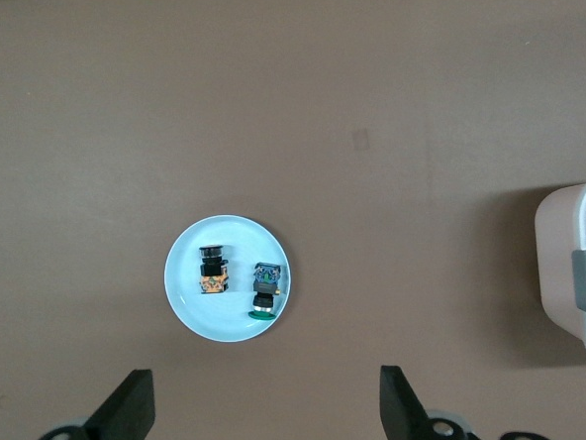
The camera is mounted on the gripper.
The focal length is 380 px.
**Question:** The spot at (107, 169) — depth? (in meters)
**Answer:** 0.579 metres

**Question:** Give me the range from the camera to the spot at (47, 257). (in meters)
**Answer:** 0.589 metres

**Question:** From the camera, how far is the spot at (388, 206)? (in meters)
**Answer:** 0.549 metres

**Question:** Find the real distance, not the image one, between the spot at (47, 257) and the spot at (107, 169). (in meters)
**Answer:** 0.167 metres

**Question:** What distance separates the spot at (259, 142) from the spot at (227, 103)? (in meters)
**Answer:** 0.074 metres

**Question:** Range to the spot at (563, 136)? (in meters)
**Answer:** 0.529 metres

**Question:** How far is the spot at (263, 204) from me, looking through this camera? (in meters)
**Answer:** 0.562 metres

